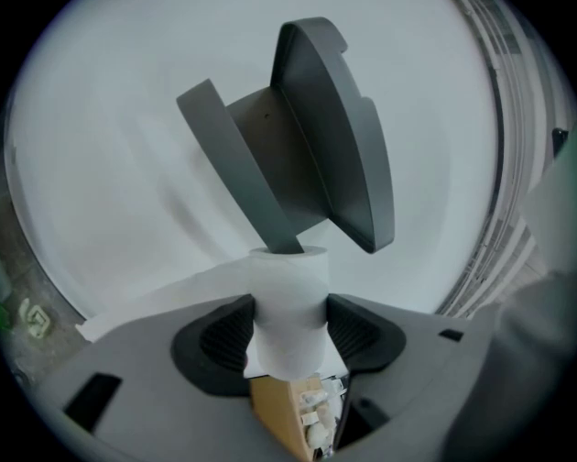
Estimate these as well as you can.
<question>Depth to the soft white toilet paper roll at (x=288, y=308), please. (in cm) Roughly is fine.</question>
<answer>About 8 centimeters</answer>
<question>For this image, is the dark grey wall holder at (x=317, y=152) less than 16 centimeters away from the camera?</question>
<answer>Yep</answer>
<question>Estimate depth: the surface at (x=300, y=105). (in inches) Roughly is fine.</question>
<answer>About 4 inches</answer>
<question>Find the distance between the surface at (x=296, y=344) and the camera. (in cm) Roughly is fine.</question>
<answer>About 8 centimeters</answer>
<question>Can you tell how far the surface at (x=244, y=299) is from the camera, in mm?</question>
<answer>About 79 millimeters</answer>
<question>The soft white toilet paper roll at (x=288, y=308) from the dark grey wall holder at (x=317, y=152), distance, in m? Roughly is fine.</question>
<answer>About 0.13 meters</answer>
